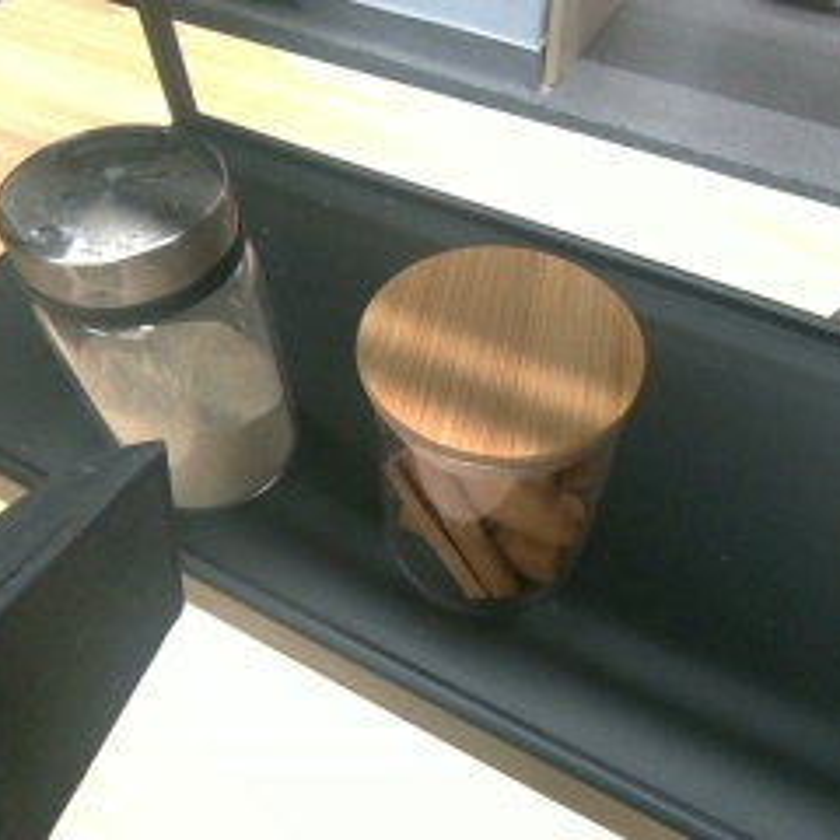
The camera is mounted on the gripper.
Query: Jaw opening for the metal lid at pixel (113,211)? Answer in centimeters. A rough figure will do.
Result: 5
Query: The metal lid at pixel (113,211) from the bamboo-lidded jar at pixel (498,334), distance? Answer in centimeters. A rough figure will do.
Result: 9
Query: Find the distance between the metal lid at pixel (113,211) and the camera. Answer in centimeters. A rough figure will do.
Result: 17
